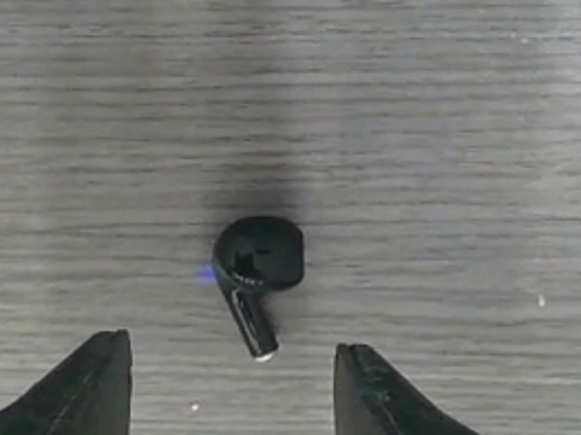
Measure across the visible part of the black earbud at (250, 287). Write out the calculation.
Actual size ≈ 1.4 cm
Edge pixels: (219, 287), (292, 287)
Size in pixels = 292 − 219 = 73 px
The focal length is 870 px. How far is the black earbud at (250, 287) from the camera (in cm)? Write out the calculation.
Distance = focal length × actual size ÷ size in pixels = 870 × 1.4 ÷ 73 = 16.7 cm
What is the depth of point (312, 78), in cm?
16.0
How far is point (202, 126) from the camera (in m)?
0.164
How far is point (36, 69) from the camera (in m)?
0.162
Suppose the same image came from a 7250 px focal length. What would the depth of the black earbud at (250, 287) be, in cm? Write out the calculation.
Distance = focal length × actual size ÷ size in pixels = 7250 × 1.4 ÷ 73 = 139.0 cm
